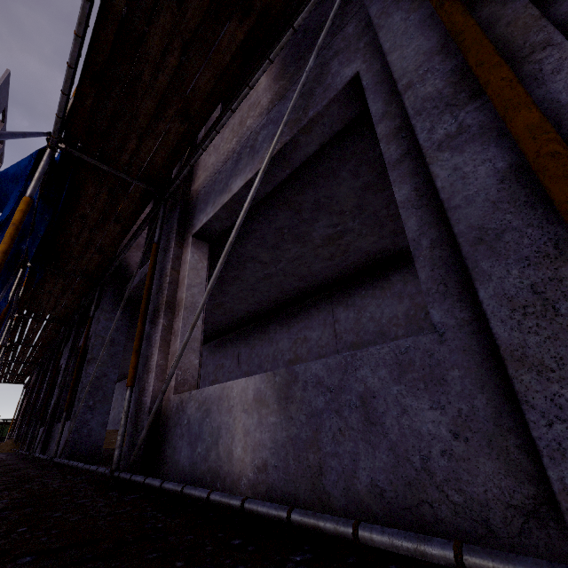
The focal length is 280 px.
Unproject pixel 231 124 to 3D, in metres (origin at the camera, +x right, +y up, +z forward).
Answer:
(-0.79, 2.38, 4.25)

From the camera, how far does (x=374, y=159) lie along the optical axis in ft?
12.1

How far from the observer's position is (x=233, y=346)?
9.77 m

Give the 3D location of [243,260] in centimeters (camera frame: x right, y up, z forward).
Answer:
(-82, 48, 578)

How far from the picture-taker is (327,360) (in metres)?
1.76

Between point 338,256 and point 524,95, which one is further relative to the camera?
point 338,256

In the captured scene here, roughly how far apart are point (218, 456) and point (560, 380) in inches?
88.9

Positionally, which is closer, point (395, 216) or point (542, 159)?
point (542, 159)

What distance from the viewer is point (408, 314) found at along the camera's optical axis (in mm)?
5566

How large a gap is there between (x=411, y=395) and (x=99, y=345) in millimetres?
7194

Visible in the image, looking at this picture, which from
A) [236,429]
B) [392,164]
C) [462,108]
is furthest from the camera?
[236,429]

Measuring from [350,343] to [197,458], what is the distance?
447 centimetres

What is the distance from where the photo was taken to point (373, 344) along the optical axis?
19.5ft

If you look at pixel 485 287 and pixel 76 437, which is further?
pixel 76 437

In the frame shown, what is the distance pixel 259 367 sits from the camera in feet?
27.7

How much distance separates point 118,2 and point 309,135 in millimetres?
2104

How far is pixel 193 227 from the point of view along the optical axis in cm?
424

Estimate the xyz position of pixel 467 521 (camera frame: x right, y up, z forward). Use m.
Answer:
(0.70, -0.90, 1.08)

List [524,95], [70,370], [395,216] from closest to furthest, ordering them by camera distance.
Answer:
[524,95], [395,216], [70,370]

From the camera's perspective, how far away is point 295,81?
310 centimetres

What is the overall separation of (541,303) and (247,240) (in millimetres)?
4563

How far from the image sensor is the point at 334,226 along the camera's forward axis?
194 inches

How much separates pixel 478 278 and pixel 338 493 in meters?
1.26
